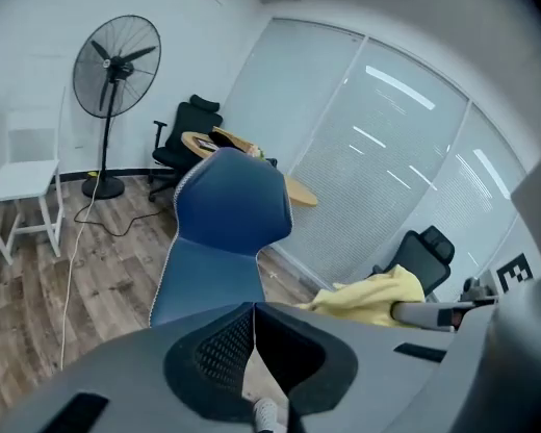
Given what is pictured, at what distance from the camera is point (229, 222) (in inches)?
22.56

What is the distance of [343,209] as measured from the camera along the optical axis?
1.36 metres

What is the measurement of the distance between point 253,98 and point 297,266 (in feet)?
6.06

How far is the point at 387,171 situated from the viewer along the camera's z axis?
1.16 m

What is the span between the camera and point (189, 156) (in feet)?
4.37

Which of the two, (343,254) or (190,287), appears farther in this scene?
(343,254)

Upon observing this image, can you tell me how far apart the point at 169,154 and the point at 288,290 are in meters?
1.56

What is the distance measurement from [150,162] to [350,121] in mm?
2098

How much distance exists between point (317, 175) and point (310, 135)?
364 mm

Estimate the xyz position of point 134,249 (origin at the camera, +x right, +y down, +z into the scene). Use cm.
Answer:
(-86.2, 20.2, 77.1)

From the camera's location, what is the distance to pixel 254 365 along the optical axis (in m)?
0.62

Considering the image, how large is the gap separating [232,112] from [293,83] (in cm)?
73.5

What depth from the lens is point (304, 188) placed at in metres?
1.15

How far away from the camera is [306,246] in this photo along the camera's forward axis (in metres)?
1.55

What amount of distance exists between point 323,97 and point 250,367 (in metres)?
2.04

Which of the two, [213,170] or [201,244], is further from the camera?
[201,244]

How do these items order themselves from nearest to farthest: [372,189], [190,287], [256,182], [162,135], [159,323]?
[159,323] < [190,287] < [256,182] < [372,189] < [162,135]

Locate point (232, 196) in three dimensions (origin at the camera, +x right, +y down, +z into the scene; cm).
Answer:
(-13.3, -7.3, 54.0)

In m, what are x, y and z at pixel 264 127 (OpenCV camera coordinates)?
(-0.041, -0.901, 1.486)

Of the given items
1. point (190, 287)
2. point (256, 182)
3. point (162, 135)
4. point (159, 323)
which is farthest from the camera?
point (162, 135)

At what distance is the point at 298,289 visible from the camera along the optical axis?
1320mm

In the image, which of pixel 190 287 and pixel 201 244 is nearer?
pixel 190 287

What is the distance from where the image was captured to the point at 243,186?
1.801 feet
